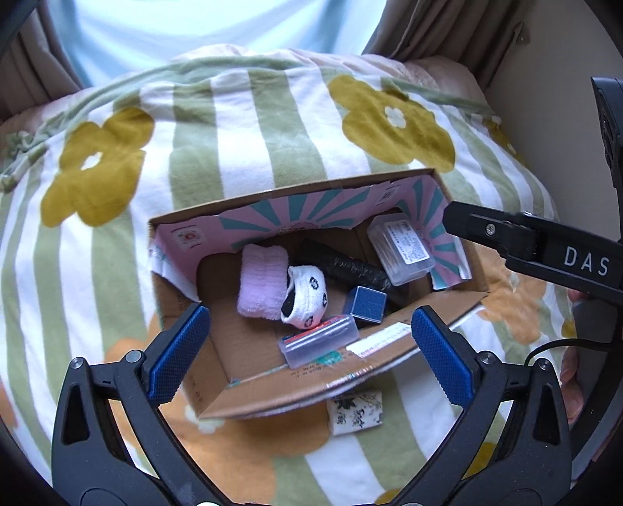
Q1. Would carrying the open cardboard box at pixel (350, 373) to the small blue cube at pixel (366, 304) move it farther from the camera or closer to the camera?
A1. farther

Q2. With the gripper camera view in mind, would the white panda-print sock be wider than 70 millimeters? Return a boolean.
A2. False

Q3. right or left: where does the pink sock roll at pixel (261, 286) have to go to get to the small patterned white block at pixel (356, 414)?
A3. right

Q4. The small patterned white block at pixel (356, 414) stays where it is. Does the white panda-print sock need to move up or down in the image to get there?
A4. down

